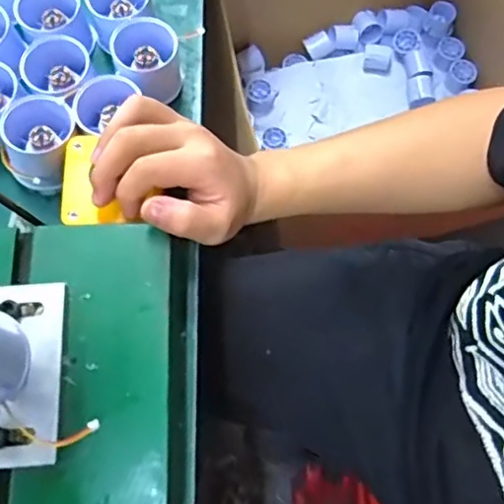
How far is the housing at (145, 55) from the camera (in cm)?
48.0
